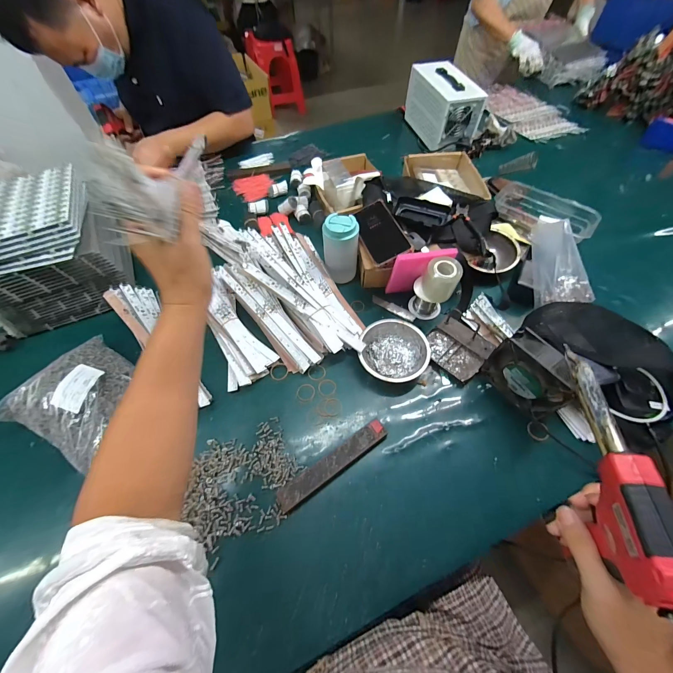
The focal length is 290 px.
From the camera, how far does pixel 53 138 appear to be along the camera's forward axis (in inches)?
54.46

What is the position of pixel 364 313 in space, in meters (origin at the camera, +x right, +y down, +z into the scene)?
(0.059, -0.048, 0.616)

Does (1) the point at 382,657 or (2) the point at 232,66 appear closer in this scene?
(1) the point at 382,657

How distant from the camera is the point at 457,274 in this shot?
0.51 meters

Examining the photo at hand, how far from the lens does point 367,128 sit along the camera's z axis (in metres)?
1.05

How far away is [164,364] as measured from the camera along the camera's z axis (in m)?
0.28

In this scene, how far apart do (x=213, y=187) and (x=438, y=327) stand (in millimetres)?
740

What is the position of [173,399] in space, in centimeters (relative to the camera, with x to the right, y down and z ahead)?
(-15.9, 6.1, 28.5)

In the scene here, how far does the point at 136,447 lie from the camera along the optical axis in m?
0.26

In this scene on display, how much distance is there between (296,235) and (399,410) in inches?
16.62

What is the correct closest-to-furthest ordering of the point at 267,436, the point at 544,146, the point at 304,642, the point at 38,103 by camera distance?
1. the point at 304,642
2. the point at 267,436
3. the point at 544,146
4. the point at 38,103

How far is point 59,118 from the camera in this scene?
4.485 ft

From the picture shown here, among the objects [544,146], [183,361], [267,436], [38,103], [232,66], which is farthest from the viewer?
[38,103]

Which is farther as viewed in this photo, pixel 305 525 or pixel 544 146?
pixel 544 146

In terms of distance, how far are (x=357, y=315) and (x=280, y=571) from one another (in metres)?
0.44

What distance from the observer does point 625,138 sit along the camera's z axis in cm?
110.0

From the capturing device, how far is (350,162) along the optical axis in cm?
80.0

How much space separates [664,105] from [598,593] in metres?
1.56

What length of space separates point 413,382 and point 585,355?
290mm

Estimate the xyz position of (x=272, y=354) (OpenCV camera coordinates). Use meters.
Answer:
(-0.121, 0.035, 0.550)

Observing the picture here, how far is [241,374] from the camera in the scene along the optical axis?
0.53 m

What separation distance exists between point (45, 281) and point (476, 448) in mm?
810

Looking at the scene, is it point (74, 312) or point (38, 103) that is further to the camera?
point (38, 103)
